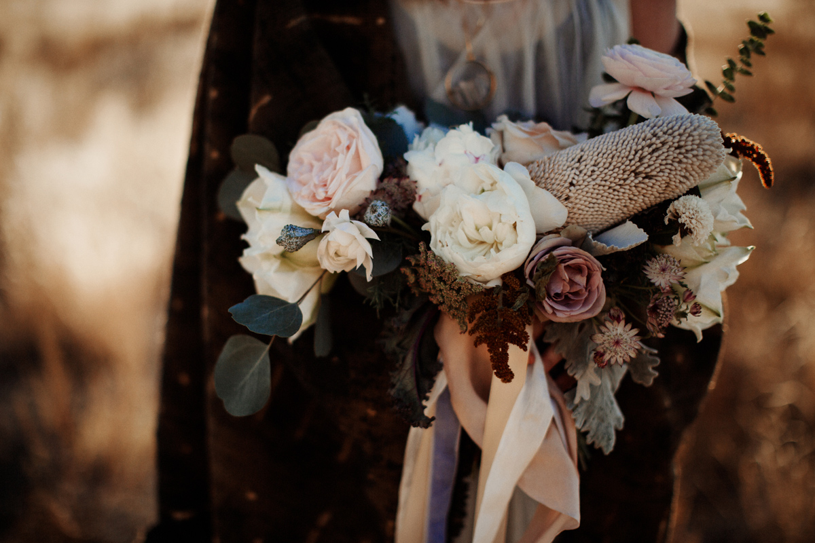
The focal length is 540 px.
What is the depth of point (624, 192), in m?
0.391
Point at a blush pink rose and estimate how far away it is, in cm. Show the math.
Pixel: (335, 164)
Endpoints: (307, 211), (361, 115)
Size in the image = √((361 − 307)² + (211 − 115)²) = 110 px
Real size ≈ 9.0 cm
Distance from the camera = focal length × real size / size in the image = 540 × 9.0 / 110 = 44.2 cm
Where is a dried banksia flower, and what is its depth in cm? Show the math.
Pixel: (630, 168)
Endpoints: (551, 193), (721, 141)
Size in the image = √((721 − 551)² + (193 − 141)²) = 178 px
Real size ≈ 12.8 cm
Distance from the camera = focal length × real size / size in the image = 540 × 12.8 / 178 = 38.8 cm
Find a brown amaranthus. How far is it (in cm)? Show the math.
Pixel: (501, 322)
Endpoints: (497, 377), (506, 273)
Size in the image = √((506 − 497)² + (377 − 273)²) = 104 px
Real size ≈ 7.5 cm
Distance from the camera = focal length × real size / size in the image = 540 × 7.5 / 104 = 38.9 cm
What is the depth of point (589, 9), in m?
0.563
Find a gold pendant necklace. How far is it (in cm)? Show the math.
Pixel: (470, 79)
Endpoints: (468, 110), (481, 15)
Size in the image = √((481 − 468)² + (110 − 15)²) = 96 px
Real size ≈ 10.1 cm
Distance from the camera = focal length × real size / size in the image = 540 × 10.1 / 96 = 56.8 cm
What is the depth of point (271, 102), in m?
0.566
